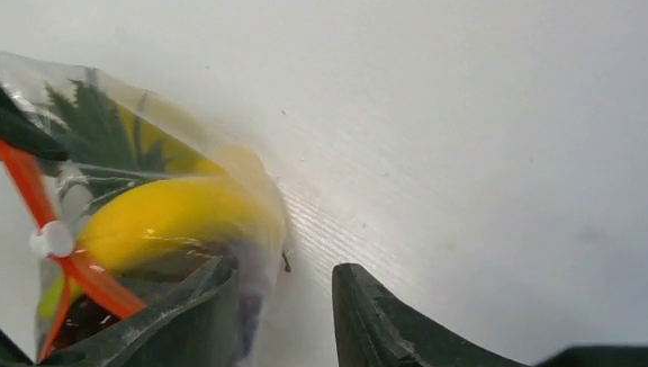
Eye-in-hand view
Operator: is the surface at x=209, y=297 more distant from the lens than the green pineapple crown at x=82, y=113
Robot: no
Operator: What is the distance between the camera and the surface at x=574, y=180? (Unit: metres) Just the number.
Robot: 0.395
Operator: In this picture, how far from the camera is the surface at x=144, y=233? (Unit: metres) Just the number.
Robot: 0.215
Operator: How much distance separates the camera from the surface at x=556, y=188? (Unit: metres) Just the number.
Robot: 0.395
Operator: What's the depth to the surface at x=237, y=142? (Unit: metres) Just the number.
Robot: 0.433
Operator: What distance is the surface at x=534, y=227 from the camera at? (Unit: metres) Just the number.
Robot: 0.386
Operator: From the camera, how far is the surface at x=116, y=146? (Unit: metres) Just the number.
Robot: 0.241
